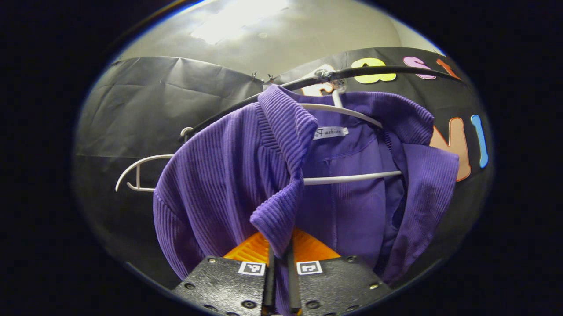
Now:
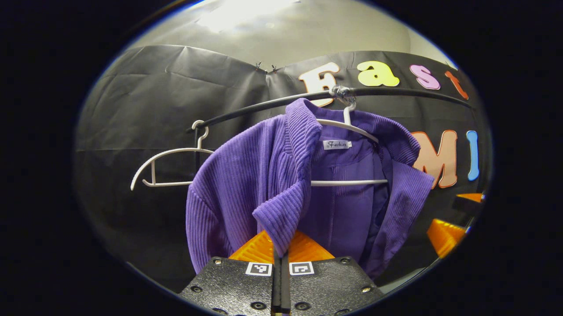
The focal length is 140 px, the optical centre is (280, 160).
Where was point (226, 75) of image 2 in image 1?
[221, 85]
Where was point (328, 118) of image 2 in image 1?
[315, 103]
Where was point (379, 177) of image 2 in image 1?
[390, 169]
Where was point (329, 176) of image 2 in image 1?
[324, 171]
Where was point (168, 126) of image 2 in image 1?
[162, 136]
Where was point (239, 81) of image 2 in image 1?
[234, 92]
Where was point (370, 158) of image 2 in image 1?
[374, 147]
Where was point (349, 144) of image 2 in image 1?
[345, 130]
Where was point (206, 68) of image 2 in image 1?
[201, 79]
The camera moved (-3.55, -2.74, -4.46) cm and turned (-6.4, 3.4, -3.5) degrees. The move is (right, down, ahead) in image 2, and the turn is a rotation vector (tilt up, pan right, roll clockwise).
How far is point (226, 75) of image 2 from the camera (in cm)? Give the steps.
In image 1: (221, 85)
Lens distortion: too large to triangulate
Depth ≈ 61.6 cm
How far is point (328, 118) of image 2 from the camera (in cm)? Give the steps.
In image 1: (315, 103)
Lens distortion: too large to triangulate
Depth ≈ 22.2 cm
